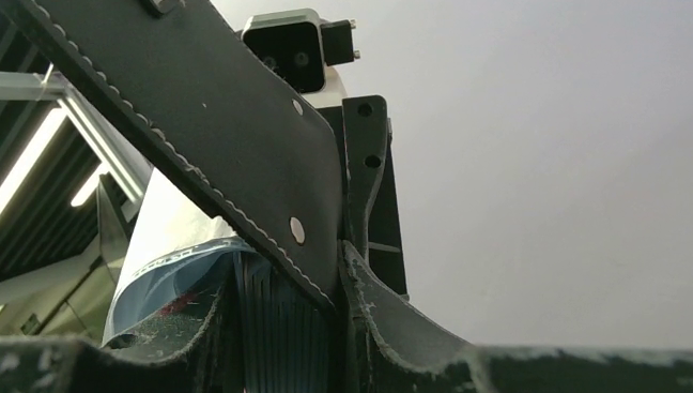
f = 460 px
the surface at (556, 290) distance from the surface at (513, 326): 7.0 cm.
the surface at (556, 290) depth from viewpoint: 58.0 cm.
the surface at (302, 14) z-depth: 24.3 cm.
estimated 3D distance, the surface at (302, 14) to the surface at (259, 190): 16.2 cm.
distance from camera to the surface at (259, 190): 11.2 cm.
